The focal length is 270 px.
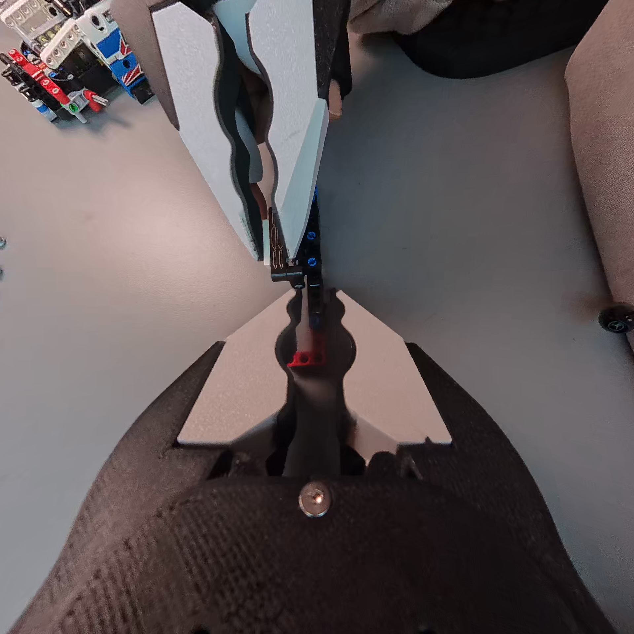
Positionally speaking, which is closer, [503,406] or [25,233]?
[503,406]

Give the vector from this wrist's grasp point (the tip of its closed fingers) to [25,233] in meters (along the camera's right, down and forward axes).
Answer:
(-0.217, -0.048, 0.046)

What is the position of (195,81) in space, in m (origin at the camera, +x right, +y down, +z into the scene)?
(-0.050, -0.097, 0.109)

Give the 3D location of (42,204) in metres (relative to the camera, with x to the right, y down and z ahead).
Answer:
(-0.213, -0.087, 0.206)

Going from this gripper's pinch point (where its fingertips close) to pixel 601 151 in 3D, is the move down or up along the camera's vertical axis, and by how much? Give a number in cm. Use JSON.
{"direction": "up", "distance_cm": 7.5}

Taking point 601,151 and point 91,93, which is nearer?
point 601,151

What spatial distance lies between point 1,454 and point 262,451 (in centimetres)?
18.6

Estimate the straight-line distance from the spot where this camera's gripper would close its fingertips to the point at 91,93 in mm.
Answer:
250

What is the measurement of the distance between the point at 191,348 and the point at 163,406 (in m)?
0.093

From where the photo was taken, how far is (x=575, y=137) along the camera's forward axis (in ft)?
0.535

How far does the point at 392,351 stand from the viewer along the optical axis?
3.59 inches

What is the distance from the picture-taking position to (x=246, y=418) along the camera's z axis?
0.226ft

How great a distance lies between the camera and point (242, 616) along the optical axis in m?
0.038

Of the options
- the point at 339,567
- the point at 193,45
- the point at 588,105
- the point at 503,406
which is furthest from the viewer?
the point at 588,105

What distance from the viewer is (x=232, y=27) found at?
0.385 feet

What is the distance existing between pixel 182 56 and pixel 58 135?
0.703 ft

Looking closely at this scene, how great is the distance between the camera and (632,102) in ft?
0.425

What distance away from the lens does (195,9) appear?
109 mm

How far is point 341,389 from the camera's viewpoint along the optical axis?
78 millimetres

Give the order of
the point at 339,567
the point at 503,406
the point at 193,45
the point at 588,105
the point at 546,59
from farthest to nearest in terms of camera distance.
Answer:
the point at 546,59 > the point at 588,105 > the point at 503,406 > the point at 193,45 > the point at 339,567

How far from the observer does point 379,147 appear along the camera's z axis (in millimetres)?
190

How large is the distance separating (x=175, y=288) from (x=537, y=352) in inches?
8.35

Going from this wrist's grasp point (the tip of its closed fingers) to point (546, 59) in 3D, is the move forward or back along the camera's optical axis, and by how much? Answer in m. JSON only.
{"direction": "forward", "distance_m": 0.045}

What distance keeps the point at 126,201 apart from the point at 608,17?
0.315 meters

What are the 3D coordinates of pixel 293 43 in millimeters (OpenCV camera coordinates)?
(-9, -103, 101)

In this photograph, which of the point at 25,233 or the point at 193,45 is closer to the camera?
the point at 193,45

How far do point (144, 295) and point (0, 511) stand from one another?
13.3 centimetres
